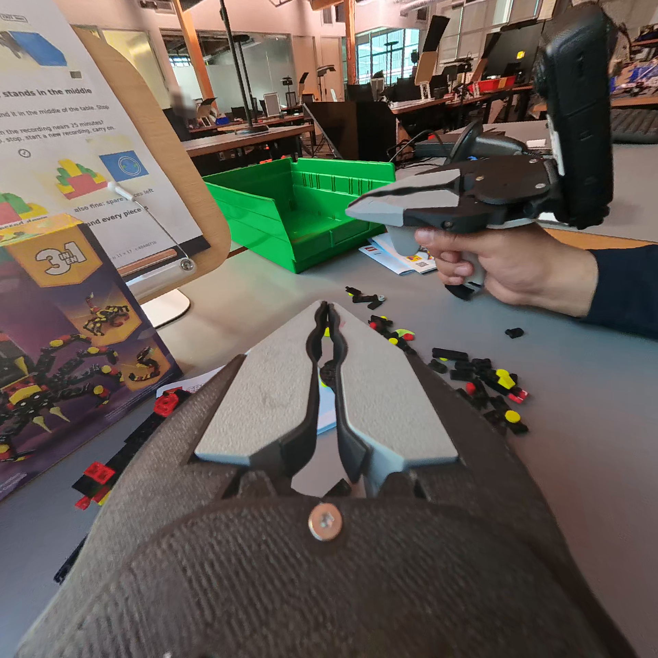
the grey table at (x=587, y=427) depth value (cm)	17.9
real distance pixel (x=563, y=72) to the green bin at (x=302, y=213) (cm)	50.5
greater camera distance (pixel (x=559, y=111), the green bin at (x=302, y=213))	green bin at (x=302, y=213)
lens-to-pixel (x=323, y=378) distance (cm)	22.6
farther target (pixel (x=470, y=125), pixel (x=563, y=72))	pixel (x=470, y=125)
depth diff pixel (x=179, y=339) - pixel (x=280, y=390) (cm)	21.8
